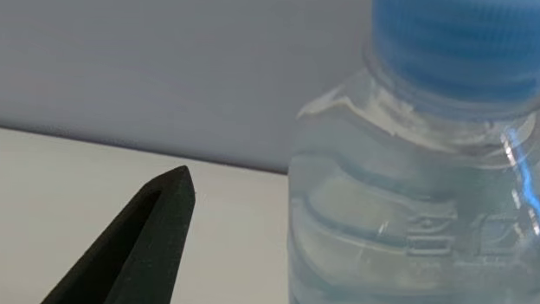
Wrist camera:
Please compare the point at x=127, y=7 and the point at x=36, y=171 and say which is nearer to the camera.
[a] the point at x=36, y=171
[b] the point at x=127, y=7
b

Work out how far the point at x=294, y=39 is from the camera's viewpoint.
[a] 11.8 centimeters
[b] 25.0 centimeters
b

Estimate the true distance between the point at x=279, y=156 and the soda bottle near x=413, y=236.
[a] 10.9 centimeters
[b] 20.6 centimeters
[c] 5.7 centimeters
b

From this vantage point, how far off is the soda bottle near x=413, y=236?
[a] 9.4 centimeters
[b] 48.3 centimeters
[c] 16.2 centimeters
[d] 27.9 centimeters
a

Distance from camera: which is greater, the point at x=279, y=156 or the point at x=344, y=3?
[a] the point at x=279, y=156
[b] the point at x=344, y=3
a

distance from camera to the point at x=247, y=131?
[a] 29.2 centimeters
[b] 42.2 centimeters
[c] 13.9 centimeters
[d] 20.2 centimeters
a

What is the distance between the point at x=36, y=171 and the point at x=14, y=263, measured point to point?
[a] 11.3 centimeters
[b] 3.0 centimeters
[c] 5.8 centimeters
c

